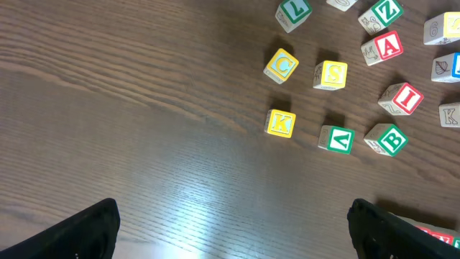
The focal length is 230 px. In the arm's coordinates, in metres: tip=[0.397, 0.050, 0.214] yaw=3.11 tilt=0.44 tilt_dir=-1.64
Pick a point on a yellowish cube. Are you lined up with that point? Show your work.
Yellowish cube: pixel (280, 121)
Spot straight below the gripper: (227, 151)
Offset right in the picture ≈ 0.064 m
Offset up in the picture ≈ 0.040 m
Picture right, in the arm's axes = (cos(yaw), sin(yaw)) = (cos(3.11), sin(3.11)) = (-1.000, 0.032)
Picture up, in the arm's axes = (-sin(yaw), cos(yaw)) = (-0.032, -1.000)
Move = offset right × picture right + offset up × picture up = 0.064 × (-1.000, 0.032) + 0.040 × (-0.032, -1.000) = (-0.065, -0.038) m
Target = tip + move = (0.397, 0.050) + (-0.065, -0.038) = (0.332, 0.012) m
Length of the move = √((-0.065)² + (-0.038)²) = 0.075 m
Lined up (within 0.02 m)? 0.075 ≥ 0.02, so no
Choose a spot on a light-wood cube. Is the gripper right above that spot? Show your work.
Light-wood cube: pixel (401, 98)
Spot straight below the gripper: (227, 151)
Offset right in the picture ≈ 0.212 m
Offset up in the picture ≈ 0.071 m
Picture right, in the arm's axes = (cos(yaw), sin(yaw)) = (cos(3.11), sin(3.11)) = (-1.000, 0.032)
Picture up, in the arm's axes = (-sin(yaw), cos(yaw)) = (-0.032, -1.000)
Move = offset right × picture right + offset up × picture up = 0.212 × (-1.000, 0.032) + 0.071 × (-0.032, -1.000) = (-0.214, -0.064) m
Target = tip + move = (0.397, 0.050) + (-0.214, -0.064) = (0.183, -0.014) m
Length of the move = √((-0.214)² + (-0.064)²) = 0.223 m
Lined up (within 0.02 m)? 0.223 ≥ 0.02, so no
